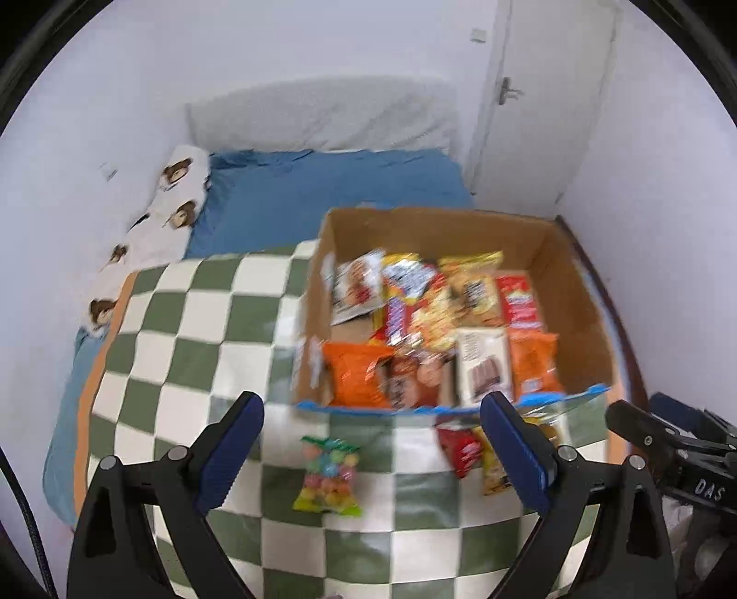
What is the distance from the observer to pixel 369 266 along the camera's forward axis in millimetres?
358

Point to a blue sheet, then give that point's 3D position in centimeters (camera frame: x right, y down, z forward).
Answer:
(323, 194), at (-19.4, -48.5, 110.4)

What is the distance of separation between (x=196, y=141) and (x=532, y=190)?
2.22 meters

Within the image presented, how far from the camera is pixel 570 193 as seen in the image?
62.66 inches

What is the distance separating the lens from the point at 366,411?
229 millimetres

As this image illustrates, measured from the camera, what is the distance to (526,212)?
1.82 m

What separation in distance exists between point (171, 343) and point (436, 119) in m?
1.54

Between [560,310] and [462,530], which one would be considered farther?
[560,310]

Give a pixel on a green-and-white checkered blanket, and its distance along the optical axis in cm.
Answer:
(194, 323), 34.3 cm

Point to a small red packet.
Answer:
(461, 449)

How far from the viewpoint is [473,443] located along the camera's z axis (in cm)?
27.3

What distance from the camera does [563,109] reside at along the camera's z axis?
3.570 ft

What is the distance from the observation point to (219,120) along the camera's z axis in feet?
3.73

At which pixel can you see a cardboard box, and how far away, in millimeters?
(576,295), 297 millimeters

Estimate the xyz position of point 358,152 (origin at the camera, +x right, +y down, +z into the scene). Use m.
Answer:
(-0.060, -0.831, 1.325)

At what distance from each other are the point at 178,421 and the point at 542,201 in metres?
2.31

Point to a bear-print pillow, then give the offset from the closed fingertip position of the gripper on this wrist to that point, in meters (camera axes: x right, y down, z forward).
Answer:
[180,184], offset (-0.846, -0.595, 0.836)

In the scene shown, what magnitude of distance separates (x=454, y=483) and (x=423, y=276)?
0.862ft

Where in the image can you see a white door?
(548,92)

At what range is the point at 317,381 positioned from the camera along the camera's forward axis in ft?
0.93

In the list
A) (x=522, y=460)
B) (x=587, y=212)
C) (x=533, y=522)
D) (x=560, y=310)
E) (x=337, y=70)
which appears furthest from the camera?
(x=587, y=212)

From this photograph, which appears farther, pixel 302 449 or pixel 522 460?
pixel 302 449

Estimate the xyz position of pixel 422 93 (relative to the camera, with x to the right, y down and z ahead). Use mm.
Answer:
(270, -1116, 1124)
